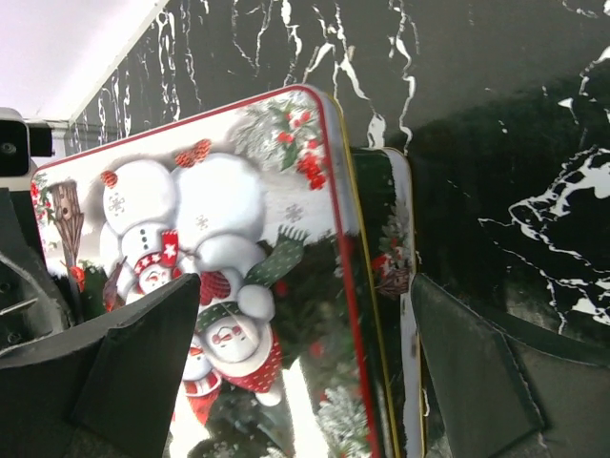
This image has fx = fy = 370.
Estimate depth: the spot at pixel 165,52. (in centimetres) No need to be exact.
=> 37
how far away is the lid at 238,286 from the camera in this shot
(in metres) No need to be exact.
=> 0.14
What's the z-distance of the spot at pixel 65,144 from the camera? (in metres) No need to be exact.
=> 0.74
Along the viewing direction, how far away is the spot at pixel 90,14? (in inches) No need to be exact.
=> 16
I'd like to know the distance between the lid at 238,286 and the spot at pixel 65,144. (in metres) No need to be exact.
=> 0.78
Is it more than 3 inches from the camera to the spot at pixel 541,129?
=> Yes.
